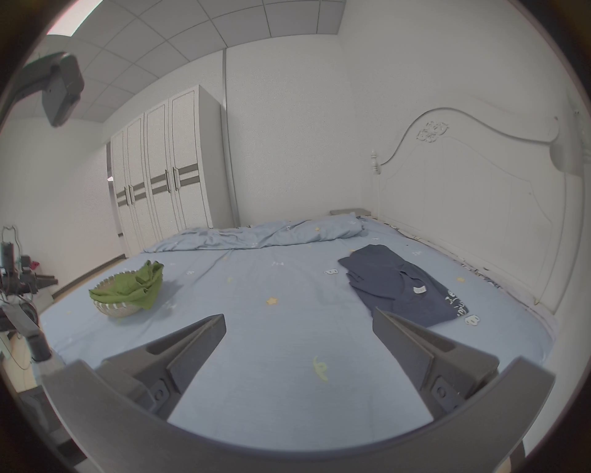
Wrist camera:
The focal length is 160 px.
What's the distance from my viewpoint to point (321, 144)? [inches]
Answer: 65.3
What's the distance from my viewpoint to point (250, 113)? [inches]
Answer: 61.9
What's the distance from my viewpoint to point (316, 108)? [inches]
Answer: 60.2
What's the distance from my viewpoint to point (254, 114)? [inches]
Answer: 62.1
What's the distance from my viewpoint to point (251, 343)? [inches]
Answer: 11.5
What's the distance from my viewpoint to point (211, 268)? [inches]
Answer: 25.9
